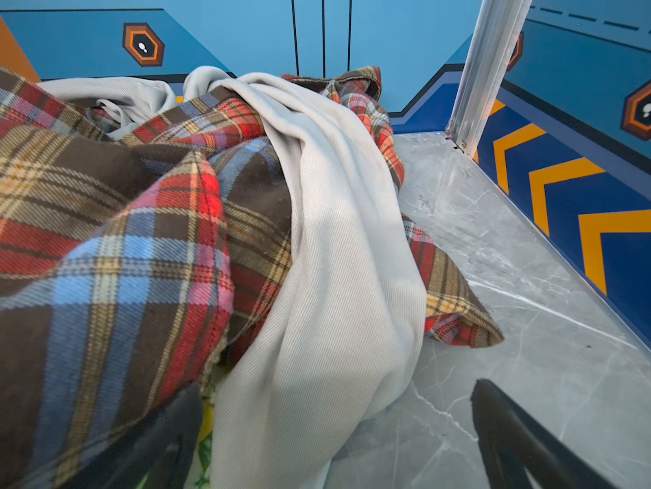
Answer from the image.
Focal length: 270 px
<question>Can you confirm the jaws are lined up with the plaid fabric near (x=110, y=284) to within 30 mm? Write 1 for yes and 0 for no.</question>
<answer>0</answer>
<question>Specify the displacement of the fingertips to the grey garment near (x=132, y=99), resolved along the gripper's left-right, up-down and forward-back axes. (Unit: mm) Digits only. Count right and up and forward as positive.</question>
<answer>(-165, 80, 189)</answer>
